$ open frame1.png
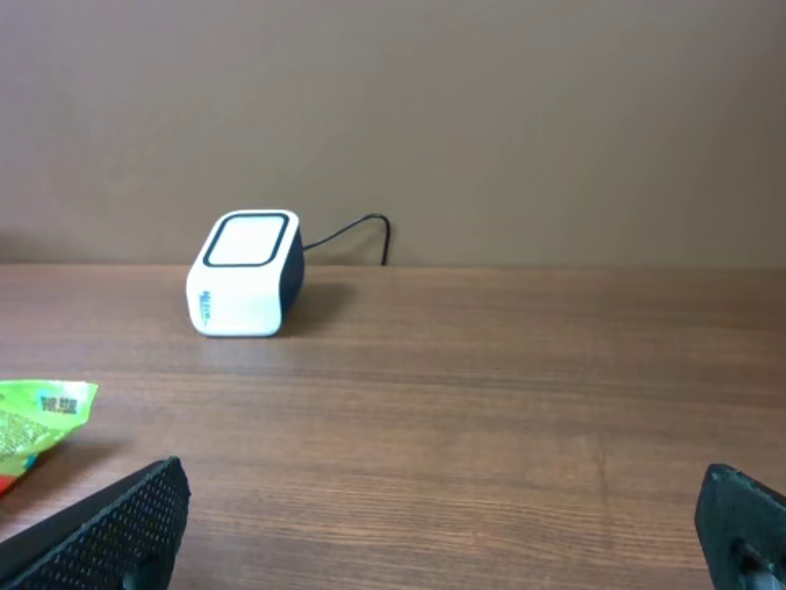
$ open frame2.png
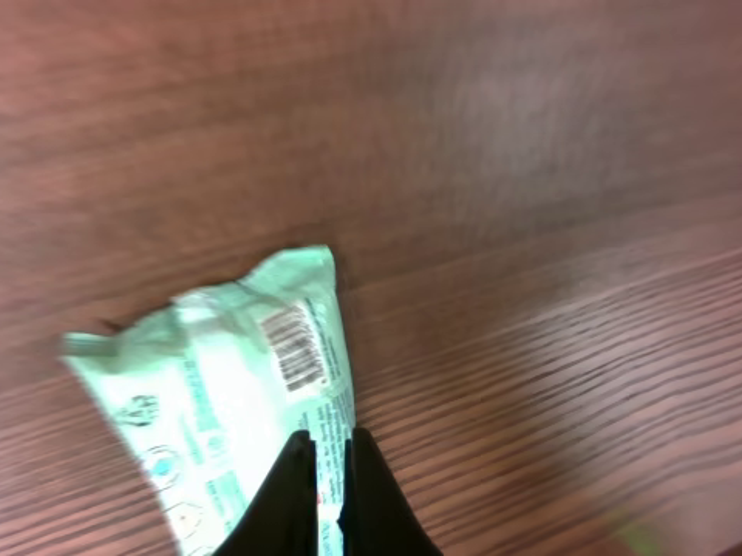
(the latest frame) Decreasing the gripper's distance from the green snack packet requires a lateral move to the left.
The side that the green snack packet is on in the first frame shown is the left.
